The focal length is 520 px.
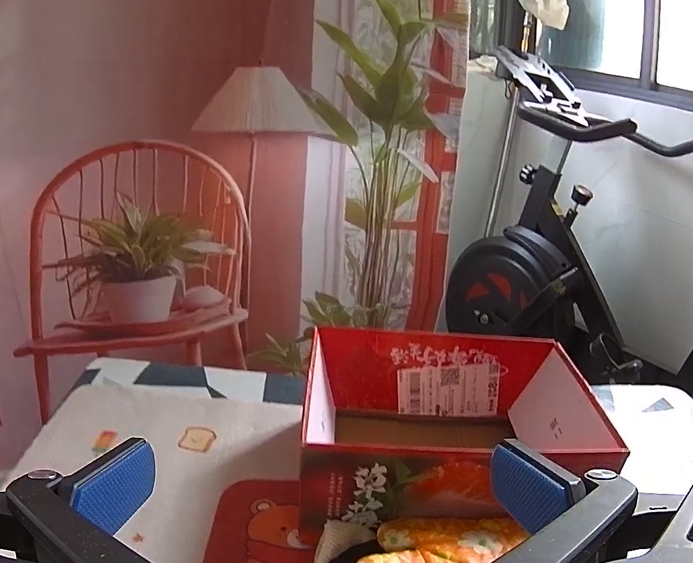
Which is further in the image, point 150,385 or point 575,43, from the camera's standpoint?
point 575,43

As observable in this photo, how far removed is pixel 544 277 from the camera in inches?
51.82

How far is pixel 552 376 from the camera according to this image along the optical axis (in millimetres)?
610

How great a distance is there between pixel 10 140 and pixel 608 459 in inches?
36.71

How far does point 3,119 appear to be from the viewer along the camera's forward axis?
690 mm

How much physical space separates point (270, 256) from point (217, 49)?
422 millimetres

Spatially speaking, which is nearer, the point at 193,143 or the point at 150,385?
the point at 150,385

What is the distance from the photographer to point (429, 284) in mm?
1276

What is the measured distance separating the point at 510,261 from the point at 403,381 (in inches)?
34.40

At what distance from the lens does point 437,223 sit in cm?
122.4

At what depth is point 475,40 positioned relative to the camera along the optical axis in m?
1.753

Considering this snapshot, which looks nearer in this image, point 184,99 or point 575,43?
point 184,99

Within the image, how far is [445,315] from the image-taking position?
1.693 metres

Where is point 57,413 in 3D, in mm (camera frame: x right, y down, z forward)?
(-387, 173, 609)

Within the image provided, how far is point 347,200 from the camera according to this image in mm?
1087

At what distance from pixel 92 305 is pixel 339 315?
0.539 meters

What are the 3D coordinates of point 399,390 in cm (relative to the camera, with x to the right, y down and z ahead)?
(6.9, 13.7, 65.4)

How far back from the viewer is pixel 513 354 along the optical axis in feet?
2.097

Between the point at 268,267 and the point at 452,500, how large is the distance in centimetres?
70.3

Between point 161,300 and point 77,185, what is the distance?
27.6cm

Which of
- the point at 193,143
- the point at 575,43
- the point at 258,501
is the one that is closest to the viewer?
the point at 258,501

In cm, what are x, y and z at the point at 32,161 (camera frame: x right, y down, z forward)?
(-51.7, -20.9, 74.2)

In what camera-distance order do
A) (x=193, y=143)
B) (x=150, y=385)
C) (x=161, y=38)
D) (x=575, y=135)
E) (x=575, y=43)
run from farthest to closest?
(x=575, y=43) → (x=575, y=135) → (x=193, y=143) → (x=161, y=38) → (x=150, y=385)
